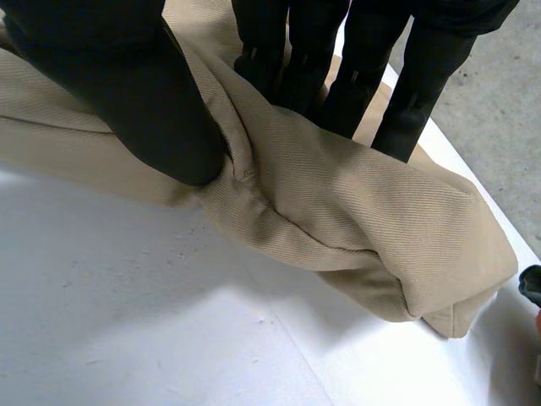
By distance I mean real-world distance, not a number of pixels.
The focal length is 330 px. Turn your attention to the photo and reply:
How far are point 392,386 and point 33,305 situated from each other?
0.17m

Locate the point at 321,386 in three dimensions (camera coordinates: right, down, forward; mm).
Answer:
(24, 82, 145)

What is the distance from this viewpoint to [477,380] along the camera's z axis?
0.23m

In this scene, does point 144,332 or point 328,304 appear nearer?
point 144,332

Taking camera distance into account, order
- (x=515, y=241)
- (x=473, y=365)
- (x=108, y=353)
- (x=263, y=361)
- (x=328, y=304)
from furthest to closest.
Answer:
(x=515, y=241), (x=473, y=365), (x=328, y=304), (x=263, y=361), (x=108, y=353)

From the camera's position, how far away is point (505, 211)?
0.55 m

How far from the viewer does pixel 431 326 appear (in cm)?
22.2

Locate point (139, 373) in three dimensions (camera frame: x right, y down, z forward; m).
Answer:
(-0.040, 0.054, 0.103)

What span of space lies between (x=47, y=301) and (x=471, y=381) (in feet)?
0.85

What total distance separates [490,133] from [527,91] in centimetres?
7.3

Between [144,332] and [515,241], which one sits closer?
[144,332]

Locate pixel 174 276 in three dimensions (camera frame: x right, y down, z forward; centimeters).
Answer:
(-3.5, 2.9, 12.6)

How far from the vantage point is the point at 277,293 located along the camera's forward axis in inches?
6.05

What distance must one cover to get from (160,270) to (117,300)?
1.9cm

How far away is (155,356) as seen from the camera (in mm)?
108

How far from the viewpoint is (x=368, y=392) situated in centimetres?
16.1

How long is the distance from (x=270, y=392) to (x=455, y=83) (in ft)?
1.92

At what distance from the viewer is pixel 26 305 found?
94mm

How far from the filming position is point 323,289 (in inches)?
6.87

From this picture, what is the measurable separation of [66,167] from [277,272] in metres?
0.10

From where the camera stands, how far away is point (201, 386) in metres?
0.11

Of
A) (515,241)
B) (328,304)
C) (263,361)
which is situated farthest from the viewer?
(515,241)

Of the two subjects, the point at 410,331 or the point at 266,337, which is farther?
the point at 410,331
